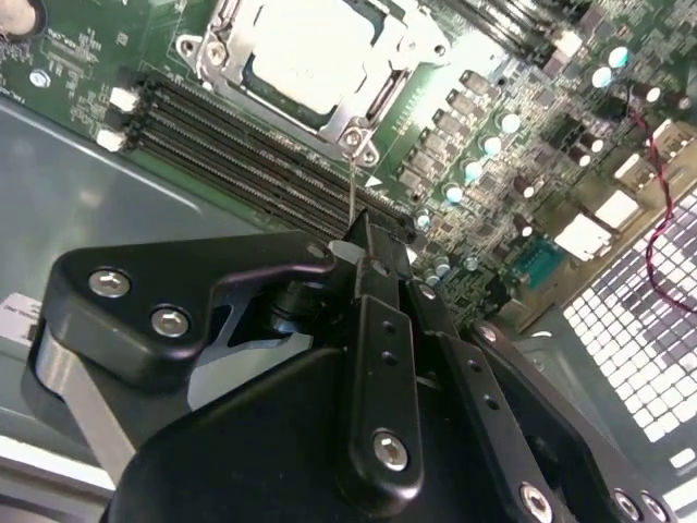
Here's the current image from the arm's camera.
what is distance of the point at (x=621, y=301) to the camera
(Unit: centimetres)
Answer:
18.9 centimetres
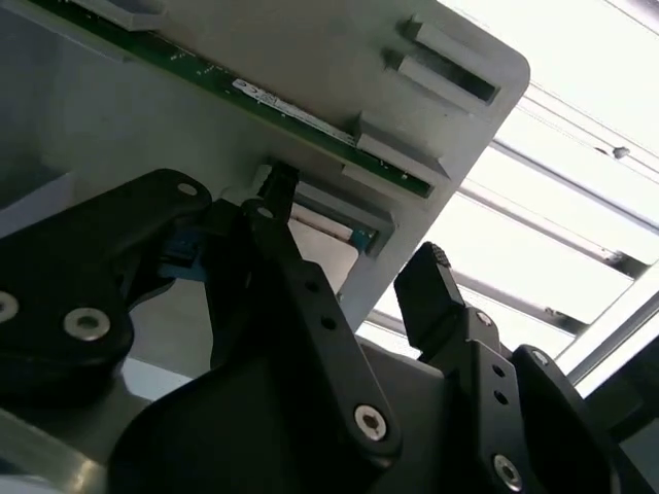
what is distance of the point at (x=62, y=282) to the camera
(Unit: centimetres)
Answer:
6.6 centimetres
